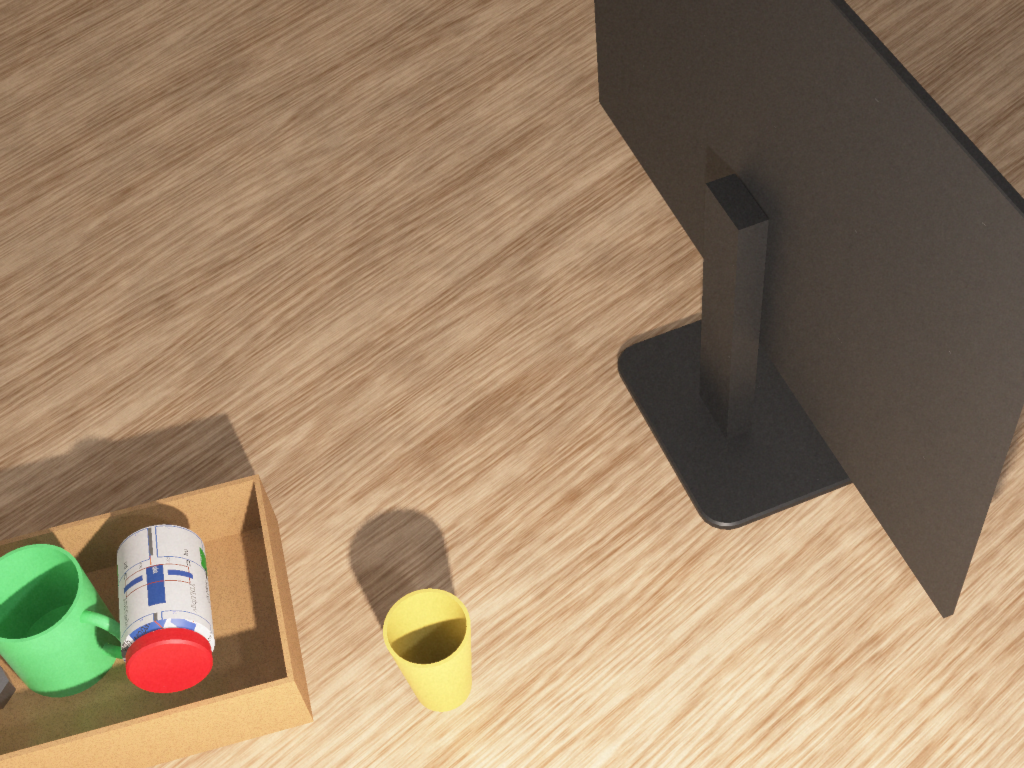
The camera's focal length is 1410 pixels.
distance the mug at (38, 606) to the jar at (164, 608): 18.5 cm.
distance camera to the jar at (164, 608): 107.9 cm.
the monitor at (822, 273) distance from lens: 99.2 cm.
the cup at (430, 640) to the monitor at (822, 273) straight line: 42.7 cm.
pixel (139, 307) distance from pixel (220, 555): 32.4 cm.
